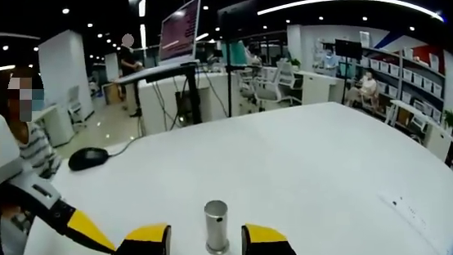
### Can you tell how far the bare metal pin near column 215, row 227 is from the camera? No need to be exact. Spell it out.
one hundred thirty-four millimetres

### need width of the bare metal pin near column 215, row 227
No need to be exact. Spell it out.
seventeen millimetres

